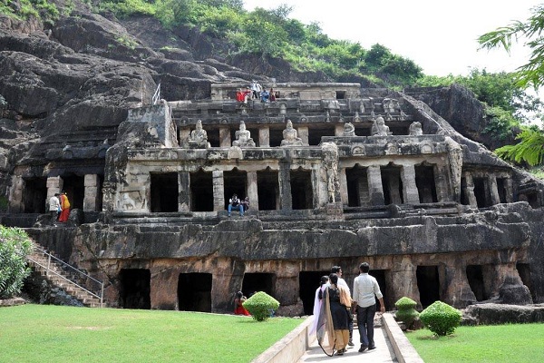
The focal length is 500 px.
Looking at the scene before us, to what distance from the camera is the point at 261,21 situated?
53.8 metres

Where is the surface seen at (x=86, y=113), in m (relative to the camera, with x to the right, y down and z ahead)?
(-10.88, -3.96, 29.39)

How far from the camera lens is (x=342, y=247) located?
762 inches

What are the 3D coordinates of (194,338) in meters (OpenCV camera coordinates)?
(-1.55, 3.13, 10.04)

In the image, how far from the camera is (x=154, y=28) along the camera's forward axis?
5709 centimetres

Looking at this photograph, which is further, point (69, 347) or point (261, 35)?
point (261, 35)

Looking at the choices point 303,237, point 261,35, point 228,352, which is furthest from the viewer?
point 261,35

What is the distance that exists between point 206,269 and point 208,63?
3164 centimetres

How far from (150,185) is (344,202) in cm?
963

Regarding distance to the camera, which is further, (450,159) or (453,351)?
(450,159)

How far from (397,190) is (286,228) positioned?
29.3 ft

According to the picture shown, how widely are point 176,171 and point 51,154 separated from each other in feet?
26.6

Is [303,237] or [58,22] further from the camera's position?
[58,22]

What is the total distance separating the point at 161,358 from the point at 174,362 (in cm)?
37

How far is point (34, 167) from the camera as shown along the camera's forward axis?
2709cm

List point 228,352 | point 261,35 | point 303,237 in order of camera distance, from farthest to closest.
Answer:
point 261,35 > point 303,237 > point 228,352

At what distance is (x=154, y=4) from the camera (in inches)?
2520

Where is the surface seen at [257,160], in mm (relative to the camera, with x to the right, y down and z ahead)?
(-706, -1006, 23656)

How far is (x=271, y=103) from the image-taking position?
32906 millimetres

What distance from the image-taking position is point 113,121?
29.1 metres

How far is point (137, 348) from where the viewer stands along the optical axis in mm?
8891

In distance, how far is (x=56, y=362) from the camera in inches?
303

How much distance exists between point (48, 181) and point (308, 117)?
15.5 metres
